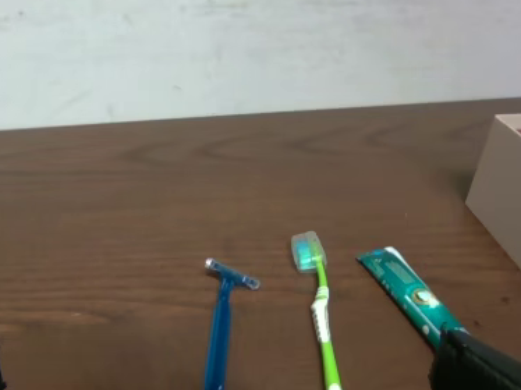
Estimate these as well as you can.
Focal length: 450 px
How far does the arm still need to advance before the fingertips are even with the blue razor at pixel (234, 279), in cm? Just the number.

21.5

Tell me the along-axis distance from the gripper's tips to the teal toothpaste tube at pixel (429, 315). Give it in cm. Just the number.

16.2

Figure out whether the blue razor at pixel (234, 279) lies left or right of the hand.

right

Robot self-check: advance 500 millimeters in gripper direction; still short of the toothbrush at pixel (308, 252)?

No.

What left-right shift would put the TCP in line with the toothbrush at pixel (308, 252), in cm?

right: 8.0

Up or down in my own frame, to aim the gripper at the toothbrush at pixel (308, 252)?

down

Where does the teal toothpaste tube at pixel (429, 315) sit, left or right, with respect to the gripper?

right

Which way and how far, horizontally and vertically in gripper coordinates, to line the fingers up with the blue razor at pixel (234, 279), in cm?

right: 2.1 and down: 13.8

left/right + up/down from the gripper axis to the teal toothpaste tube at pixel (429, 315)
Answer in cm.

right: 14.7 and down: 12.8

